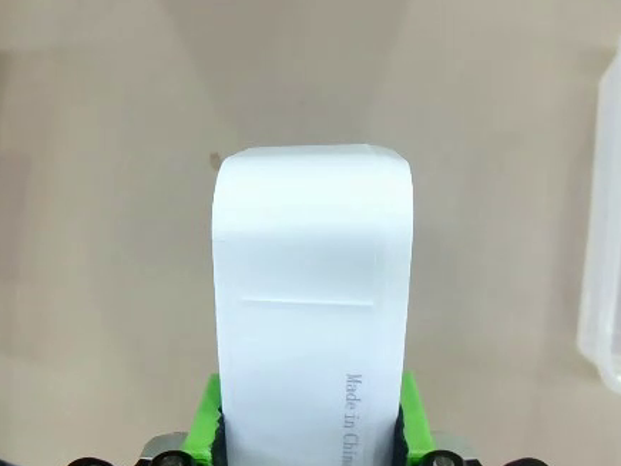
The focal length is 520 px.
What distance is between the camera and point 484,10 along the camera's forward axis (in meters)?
0.49

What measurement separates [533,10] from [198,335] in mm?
484

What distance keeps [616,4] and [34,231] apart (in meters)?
0.70

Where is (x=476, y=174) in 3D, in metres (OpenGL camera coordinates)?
(0.158, 0.056, -0.474)

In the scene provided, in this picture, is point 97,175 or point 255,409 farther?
point 97,175

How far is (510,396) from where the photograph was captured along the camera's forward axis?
1.481 ft

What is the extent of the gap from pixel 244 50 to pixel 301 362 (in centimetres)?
44.9

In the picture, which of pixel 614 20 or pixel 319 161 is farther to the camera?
pixel 614 20

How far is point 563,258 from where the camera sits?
18.09 inches

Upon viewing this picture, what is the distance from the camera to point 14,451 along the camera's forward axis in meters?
0.49

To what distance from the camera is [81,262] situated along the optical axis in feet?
1.63

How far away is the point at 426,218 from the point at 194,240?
0.727 feet

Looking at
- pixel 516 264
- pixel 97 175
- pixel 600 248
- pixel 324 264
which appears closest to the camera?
pixel 324 264

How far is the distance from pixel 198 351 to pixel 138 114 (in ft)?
0.82

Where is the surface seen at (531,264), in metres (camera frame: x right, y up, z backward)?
(0.211, -0.028, -0.462)

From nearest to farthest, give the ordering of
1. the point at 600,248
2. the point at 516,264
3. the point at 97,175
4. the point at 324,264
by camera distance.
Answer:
1. the point at 324,264
2. the point at 600,248
3. the point at 516,264
4. the point at 97,175

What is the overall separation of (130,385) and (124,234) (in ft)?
0.50

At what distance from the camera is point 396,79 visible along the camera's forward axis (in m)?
0.49

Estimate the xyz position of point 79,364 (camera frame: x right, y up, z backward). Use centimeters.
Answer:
(-24.0, -13.6, -48.9)

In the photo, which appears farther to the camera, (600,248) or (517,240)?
(517,240)

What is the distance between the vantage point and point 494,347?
1.501ft

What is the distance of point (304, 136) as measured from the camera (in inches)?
19.33

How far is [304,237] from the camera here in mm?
108
